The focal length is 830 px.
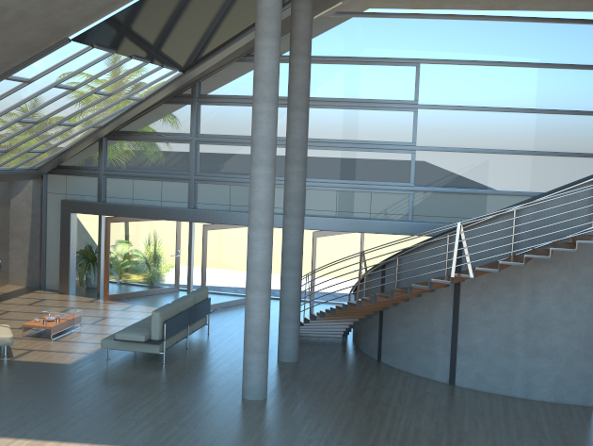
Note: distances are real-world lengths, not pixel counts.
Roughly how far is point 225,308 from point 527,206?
9.39m

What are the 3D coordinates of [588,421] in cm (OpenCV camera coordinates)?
(423, 286, 1204)

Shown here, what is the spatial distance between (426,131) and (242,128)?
4.11m

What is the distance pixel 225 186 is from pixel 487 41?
6.55 meters

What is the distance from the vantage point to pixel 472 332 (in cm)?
1336

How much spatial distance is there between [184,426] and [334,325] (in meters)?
5.22

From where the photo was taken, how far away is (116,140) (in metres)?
19.8

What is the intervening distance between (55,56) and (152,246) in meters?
8.17

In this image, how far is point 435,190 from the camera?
1799 cm

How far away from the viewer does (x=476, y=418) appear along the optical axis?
12.0 metres

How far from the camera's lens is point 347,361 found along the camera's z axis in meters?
14.9

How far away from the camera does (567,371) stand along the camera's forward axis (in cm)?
1277

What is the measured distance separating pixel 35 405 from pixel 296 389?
3862 millimetres

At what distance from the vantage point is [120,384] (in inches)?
512

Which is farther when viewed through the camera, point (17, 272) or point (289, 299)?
point (17, 272)

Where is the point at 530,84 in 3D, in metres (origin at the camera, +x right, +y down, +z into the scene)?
(5.00, -2.96, 17.71)

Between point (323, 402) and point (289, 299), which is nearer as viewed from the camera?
point (323, 402)

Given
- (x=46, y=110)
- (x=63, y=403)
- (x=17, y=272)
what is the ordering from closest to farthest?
1. (x=63, y=403)
2. (x=46, y=110)
3. (x=17, y=272)

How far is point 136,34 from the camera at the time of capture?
1373 centimetres

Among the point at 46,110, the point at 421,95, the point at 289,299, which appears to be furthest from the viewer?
the point at 421,95

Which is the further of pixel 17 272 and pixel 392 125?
pixel 17 272

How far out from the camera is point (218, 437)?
35.4ft

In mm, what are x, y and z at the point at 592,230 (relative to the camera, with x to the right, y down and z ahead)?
(4026, 102, 11287)
